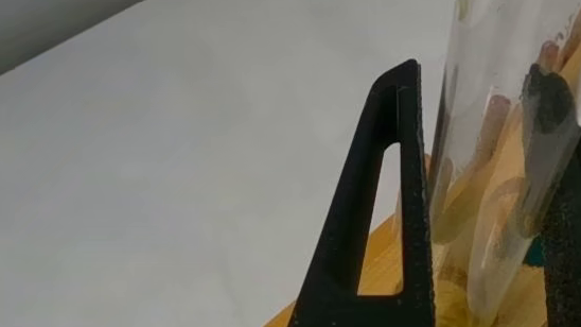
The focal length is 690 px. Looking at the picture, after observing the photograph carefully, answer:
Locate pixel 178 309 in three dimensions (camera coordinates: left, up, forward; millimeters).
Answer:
(35, -48, 242)

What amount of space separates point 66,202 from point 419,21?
163mm

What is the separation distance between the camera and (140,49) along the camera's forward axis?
0.304 m

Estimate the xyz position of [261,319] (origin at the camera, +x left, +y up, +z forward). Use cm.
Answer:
(0.8, -5.1, 23.7)

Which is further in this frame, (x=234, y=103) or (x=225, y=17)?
(x=225, y=17)

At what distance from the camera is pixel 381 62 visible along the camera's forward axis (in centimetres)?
29.4

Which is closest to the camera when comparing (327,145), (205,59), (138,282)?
(138,282)

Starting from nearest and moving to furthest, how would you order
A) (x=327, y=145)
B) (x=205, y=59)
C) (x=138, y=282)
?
(x=138, y=282)
(x=327, y=145)
(x=205, y=59)

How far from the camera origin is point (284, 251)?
250 mm

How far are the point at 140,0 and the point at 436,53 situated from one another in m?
0.141

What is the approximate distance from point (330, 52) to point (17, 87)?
0.127 meters

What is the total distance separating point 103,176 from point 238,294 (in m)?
0.071

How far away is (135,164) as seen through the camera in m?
0.274

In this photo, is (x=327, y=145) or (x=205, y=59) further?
(x=205, y=59)

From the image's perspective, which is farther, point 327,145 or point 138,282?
point 327,145

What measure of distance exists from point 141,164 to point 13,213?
0.150 feet

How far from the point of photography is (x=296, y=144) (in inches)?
10.76

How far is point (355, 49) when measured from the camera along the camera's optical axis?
29.8 cm

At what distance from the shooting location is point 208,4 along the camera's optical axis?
1.038ft

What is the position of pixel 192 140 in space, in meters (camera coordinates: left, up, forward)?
(0.037, 0.009, 0.278)

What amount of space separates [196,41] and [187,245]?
96 millimetres

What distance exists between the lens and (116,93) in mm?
292

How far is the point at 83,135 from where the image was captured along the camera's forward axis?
0.926 feet
